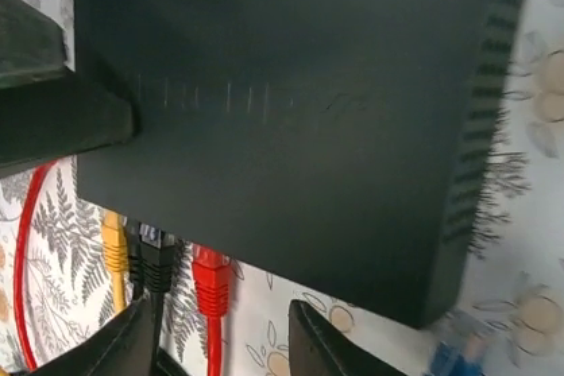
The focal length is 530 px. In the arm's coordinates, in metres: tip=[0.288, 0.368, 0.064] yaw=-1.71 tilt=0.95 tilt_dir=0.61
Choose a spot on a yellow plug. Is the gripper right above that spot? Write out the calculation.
Yellow plug: at (114, 239)
Where the gripper would land: (272, 293)
Offset right in the image ≈ -0.094 m
Offset up in the image ≈ 0.001 m
Image right, in the arm's axes = (cos(yaw), sin(yaw)) = (cos(-1.71), sin(-1.71)) = (-0.139, -0.990)
Image up, in the arm's axes = (-sin(yaw), cos(yaw)) = (0.990, -0.139)
Move = offset right × image right + offset up × image up = -0.094 × (-0.139, -0.990) + 0.001 × (0.990, -0.139) = (0.014, 0.093) m
New position = tip + move = (0.288, 0.368) + (0.014, 0.093) = (0.302, 0.461) m
Length of the move = √(0.014² + 0.093²) = 0.094 m
Lined up (within 0.02 m)? 0.094 ≥ 0.02, so no
